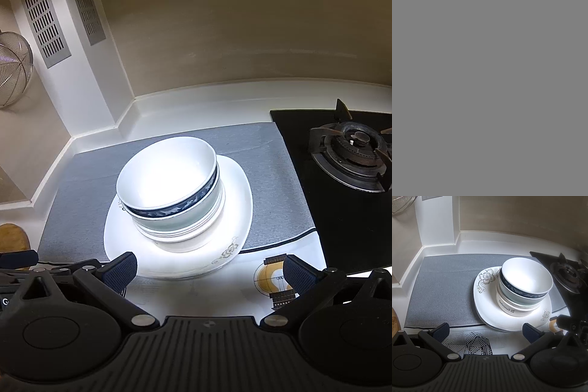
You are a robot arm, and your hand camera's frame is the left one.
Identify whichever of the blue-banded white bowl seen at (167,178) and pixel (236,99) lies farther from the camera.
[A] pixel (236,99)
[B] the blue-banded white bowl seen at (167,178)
[A] pixel (236,99)

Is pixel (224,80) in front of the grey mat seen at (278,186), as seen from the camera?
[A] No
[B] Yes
[A] No

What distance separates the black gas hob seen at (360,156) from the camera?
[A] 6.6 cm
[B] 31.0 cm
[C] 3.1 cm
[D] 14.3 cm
[B] 31.0 cm

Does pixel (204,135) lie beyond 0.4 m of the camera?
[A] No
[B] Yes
[B] Yes

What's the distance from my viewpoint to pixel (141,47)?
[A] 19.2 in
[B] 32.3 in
[A] 19.2 in

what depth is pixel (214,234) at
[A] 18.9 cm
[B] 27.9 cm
[B] 27.9 cm

